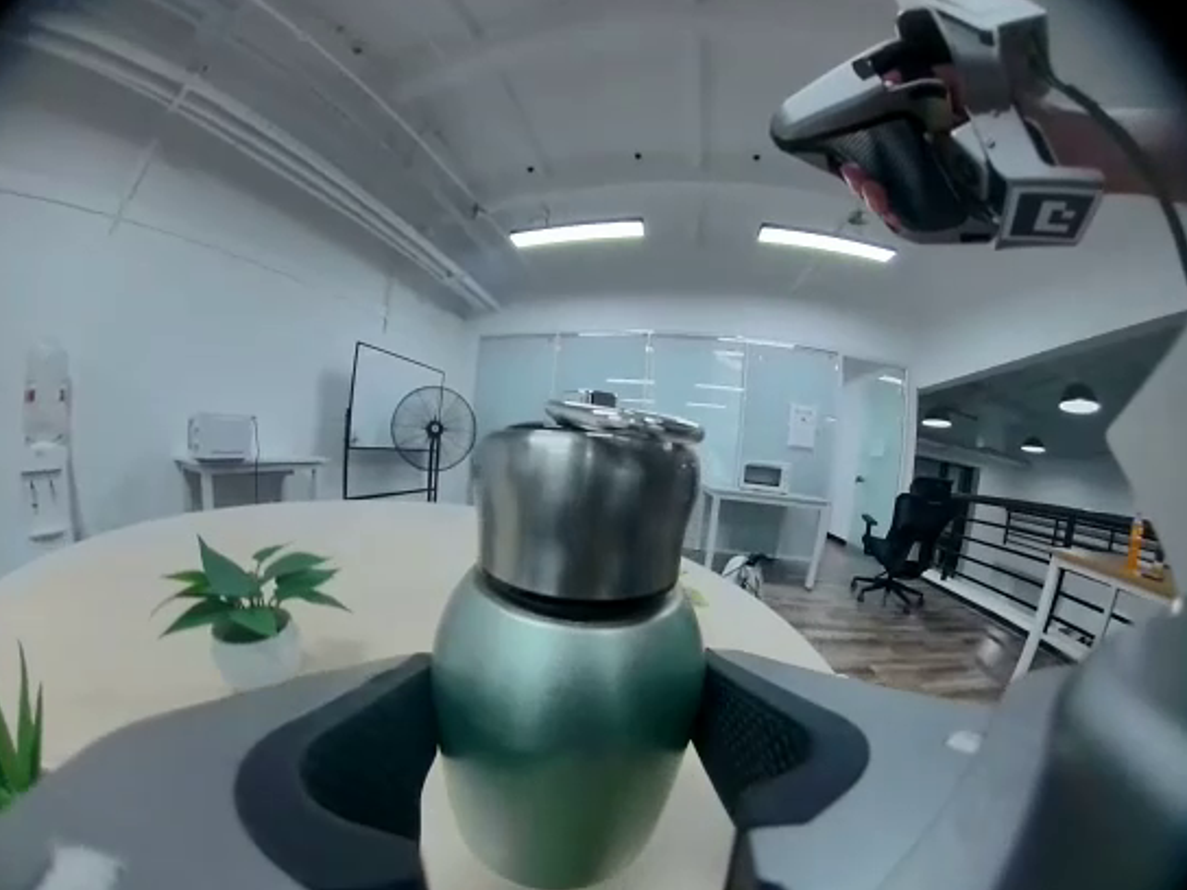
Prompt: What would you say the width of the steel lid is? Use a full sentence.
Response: Edge to edge, the steel lid spans 63 mm.

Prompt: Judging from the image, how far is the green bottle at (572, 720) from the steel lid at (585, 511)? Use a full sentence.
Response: The Euclidean distance from the green bottle to the steel lid measures 62 mm.

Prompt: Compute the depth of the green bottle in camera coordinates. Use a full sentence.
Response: The z-distance from the camera to the green bottle is 86 mm.

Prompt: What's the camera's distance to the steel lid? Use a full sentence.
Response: The camera sees the steel lid at a depth of 88 mm.

